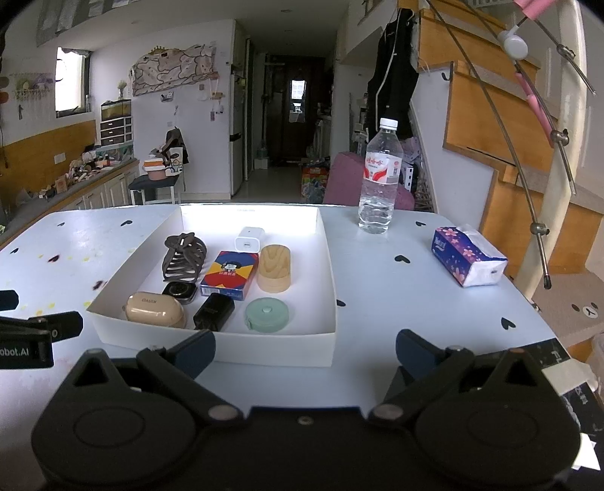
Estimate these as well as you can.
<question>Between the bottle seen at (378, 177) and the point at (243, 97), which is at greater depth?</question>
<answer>The point at (243, 97)</answer>
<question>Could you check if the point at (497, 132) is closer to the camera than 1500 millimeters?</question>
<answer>Yes</answer>
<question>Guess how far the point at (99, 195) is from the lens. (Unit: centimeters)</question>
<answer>Roughly 193 centimeters</answer>
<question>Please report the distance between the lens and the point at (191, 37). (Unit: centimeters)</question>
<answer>Roughly 195 centimeters</answer>
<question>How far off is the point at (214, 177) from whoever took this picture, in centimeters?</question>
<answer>Roughly 275 centimeters</answer>
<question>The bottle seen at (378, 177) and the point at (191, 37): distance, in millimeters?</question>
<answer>Roughly 2849 millimeters</answer>
